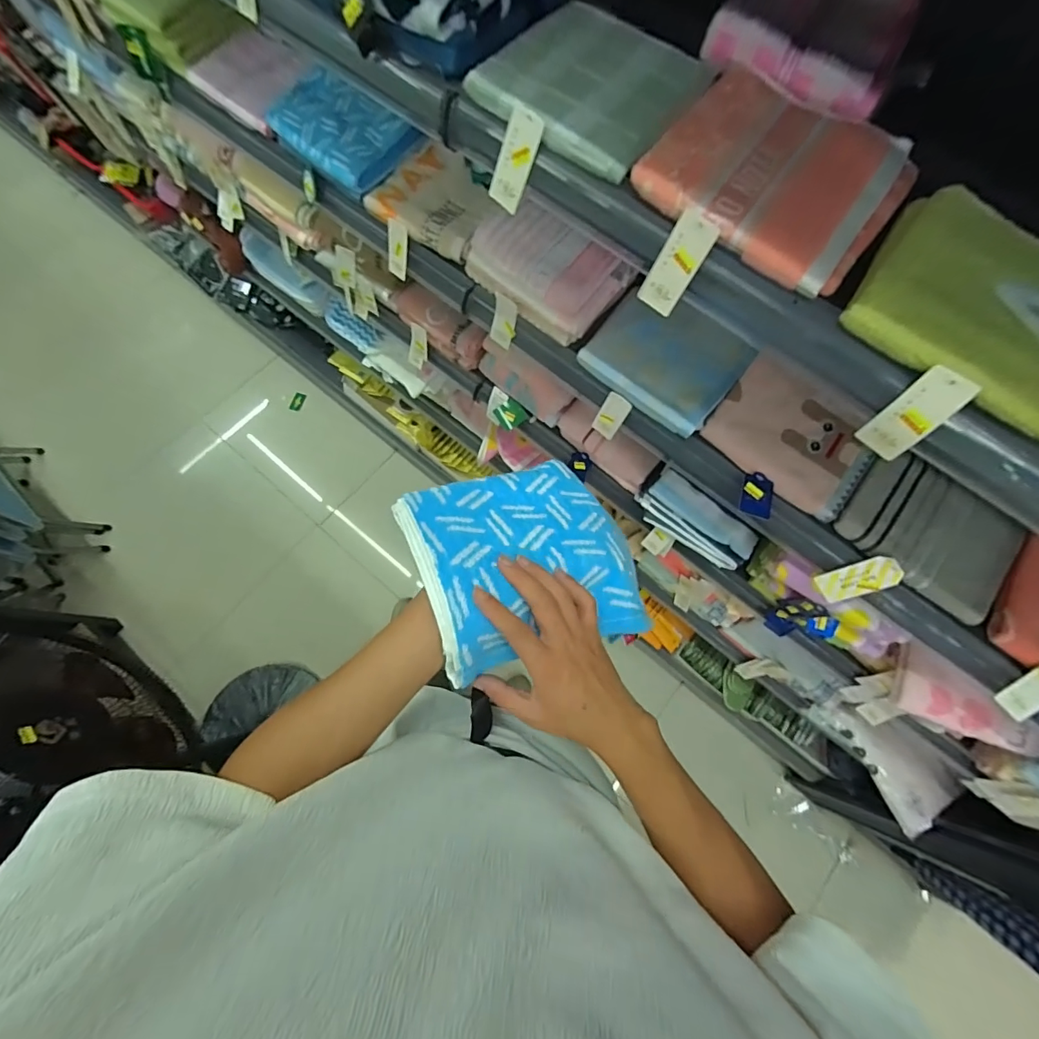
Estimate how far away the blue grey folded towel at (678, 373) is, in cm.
62.7
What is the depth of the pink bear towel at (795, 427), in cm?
59.9
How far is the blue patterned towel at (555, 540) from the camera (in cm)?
42.2
